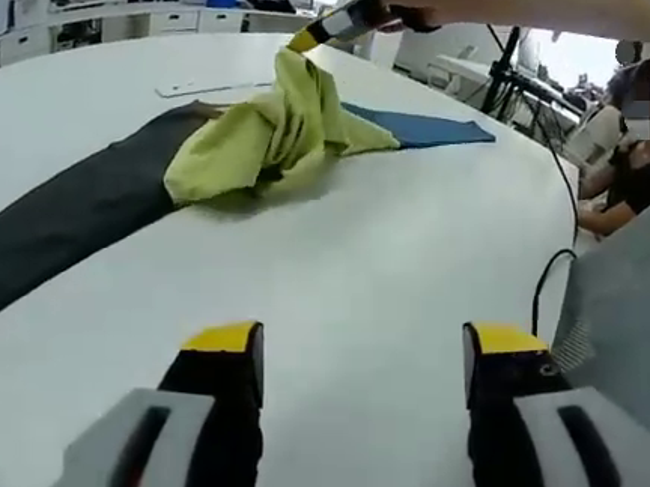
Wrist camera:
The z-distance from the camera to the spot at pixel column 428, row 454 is 14.3 centimeters.
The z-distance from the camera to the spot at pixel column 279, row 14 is 219.5 centimeters.
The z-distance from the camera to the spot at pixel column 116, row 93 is 39.4 centimeters.
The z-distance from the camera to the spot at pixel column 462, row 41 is 382.8 centimeters.
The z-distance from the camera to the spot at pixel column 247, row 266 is 22.3 centimeters.
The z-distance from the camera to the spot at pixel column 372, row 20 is 25.9 centimeters.
